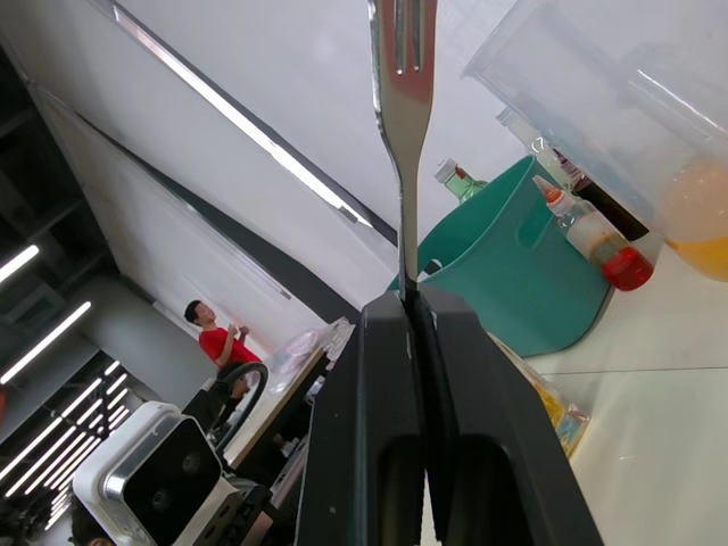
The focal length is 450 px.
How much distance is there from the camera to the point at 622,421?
0.336m

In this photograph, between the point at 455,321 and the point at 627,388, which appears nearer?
the point at 455,321

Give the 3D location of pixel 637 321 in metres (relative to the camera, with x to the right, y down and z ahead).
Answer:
(0.250, 0.050, 0.406)

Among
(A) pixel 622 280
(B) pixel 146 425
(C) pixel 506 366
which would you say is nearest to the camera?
(C) pixel 506 366

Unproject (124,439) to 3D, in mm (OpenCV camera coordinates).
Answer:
(-102, 73, 188)

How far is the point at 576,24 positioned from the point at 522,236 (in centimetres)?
20.3

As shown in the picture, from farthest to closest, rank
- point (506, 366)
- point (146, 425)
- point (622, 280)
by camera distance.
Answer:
point (622, 280)
point (146, 425)
point (506, 366)

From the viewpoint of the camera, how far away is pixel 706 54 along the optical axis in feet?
0.851

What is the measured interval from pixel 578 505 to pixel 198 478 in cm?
18.9

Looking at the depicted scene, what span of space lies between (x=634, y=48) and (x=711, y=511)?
10.53 inches

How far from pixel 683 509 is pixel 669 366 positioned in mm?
117

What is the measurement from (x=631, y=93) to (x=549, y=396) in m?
0.229

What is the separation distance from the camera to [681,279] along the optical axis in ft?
1.305

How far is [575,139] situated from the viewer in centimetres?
33.9

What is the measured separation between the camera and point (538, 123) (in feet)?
1.176

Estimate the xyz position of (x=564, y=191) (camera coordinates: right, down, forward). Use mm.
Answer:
(195, -73, 435)

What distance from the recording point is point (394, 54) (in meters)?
0.082

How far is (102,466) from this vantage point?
0.583 ft

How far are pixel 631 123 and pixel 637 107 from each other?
0.039 ft

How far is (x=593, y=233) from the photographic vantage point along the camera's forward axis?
44.4 centimetres

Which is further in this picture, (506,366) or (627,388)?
(627,388)

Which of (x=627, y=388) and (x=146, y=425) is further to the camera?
(x=627, y=388)

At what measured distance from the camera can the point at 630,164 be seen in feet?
1.055
